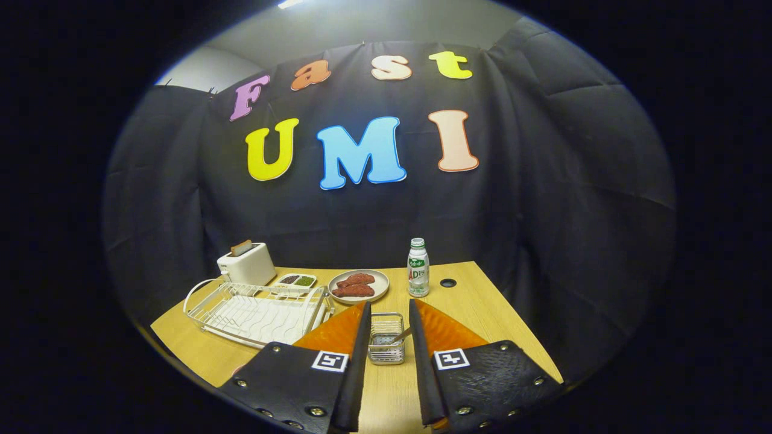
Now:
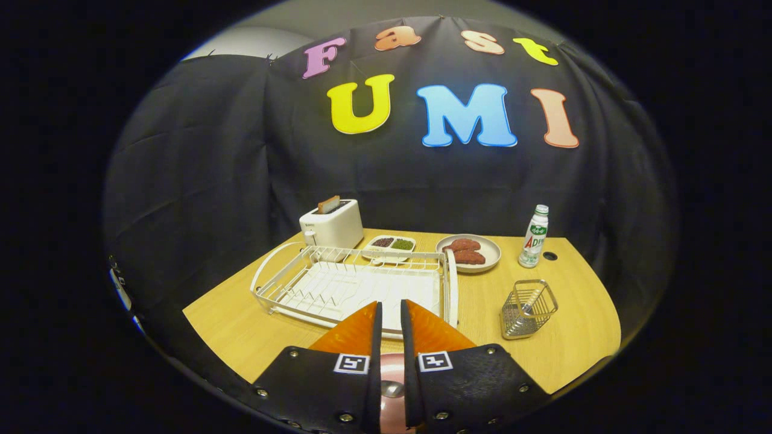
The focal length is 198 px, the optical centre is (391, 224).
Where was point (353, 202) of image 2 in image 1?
[262, 245]
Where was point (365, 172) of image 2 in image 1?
[274, 215]
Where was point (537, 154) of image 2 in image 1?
[431, 183]
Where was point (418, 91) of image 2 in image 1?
[318, 134]
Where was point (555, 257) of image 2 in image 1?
[454, 283]
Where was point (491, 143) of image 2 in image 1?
[381, 180]
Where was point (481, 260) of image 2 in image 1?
[369, 293]
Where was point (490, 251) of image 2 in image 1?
[382, 283]
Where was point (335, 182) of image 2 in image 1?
[252, 226]
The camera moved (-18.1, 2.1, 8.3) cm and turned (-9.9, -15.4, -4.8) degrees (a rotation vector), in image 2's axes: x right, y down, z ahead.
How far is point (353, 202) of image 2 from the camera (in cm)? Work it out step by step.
Same point in image 1: (262, 245)
Lens distortion: too large to triangulate
Depth by eye ≈ 66.6 cm
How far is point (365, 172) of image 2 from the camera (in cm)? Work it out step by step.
Same point in image 1: (274, 215)
Lens distortion: too large to triangulate
Depth by eye ≈ 76.0 cm
